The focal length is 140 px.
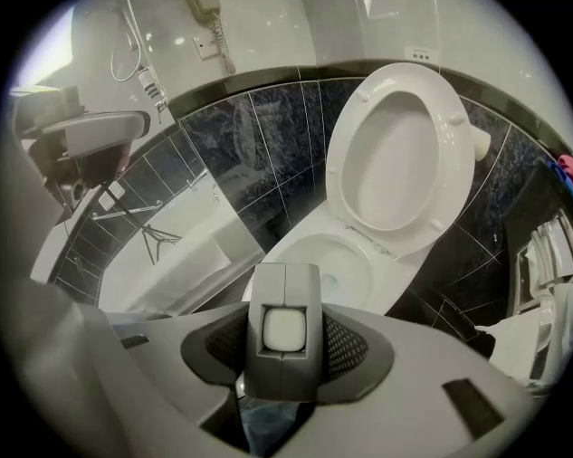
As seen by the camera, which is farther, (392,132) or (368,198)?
(368,198)

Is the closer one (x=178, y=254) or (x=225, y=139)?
(x=225, y=139)

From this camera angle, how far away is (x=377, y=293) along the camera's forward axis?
307 millimetres

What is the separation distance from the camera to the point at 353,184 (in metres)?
0.356

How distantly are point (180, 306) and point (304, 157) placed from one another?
110.6 centimetres

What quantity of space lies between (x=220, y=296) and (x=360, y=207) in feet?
3.148

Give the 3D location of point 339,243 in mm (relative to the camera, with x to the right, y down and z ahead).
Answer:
(191, 53, 467)

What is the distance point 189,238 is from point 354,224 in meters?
0.723

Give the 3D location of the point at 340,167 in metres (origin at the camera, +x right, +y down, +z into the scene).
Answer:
(0.141, -0.160, 0.324)

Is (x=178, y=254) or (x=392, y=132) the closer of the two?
(x=392, y=132)

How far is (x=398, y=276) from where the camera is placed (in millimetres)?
314

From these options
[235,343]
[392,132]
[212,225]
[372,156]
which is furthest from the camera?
[212,225]

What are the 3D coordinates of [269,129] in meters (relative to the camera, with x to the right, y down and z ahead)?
(-0.065, -0.373, 0.448)

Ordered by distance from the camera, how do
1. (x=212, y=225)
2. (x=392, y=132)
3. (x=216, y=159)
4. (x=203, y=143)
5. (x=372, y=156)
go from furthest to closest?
(x=212, y=225), (x=216, y=159), (x=203, y=143), (x=372, y=156), (x=392, y=132)

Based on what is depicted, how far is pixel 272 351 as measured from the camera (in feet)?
0.220

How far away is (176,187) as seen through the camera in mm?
914

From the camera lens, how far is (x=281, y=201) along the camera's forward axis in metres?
0.701

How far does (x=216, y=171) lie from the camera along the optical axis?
1.403ft

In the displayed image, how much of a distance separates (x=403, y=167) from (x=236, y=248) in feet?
2.425

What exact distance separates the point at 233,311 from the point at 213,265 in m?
0.678

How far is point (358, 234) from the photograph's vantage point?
42.4 cm

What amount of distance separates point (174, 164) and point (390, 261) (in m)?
1.382

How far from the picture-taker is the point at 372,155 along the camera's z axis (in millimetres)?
291
